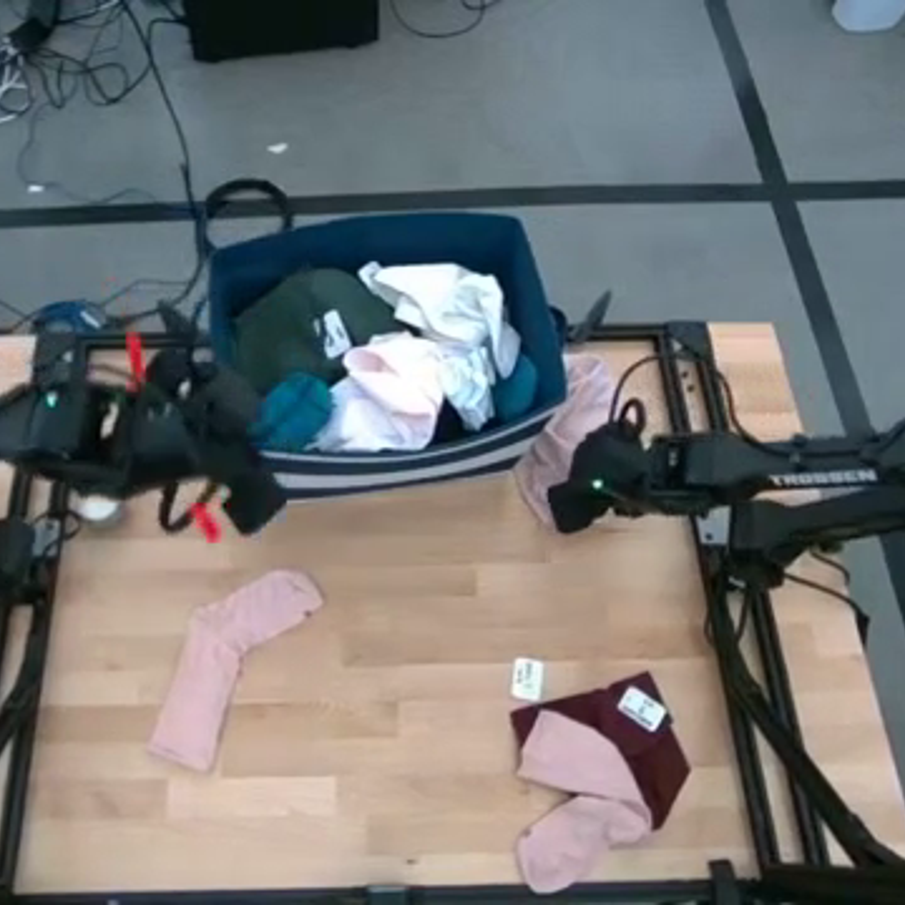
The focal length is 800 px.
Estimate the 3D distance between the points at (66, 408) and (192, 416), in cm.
9.4
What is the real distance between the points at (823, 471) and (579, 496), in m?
0.284
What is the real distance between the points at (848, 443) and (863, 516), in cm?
11.0
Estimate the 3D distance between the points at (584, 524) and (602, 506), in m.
0.037
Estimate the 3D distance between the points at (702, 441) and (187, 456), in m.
0.535
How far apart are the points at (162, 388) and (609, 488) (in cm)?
48.4
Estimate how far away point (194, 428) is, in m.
0.602
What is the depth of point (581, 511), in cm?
97.4
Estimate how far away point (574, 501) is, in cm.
97.3
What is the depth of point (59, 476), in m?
0.609
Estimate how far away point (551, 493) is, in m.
0.976
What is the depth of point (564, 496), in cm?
97.0
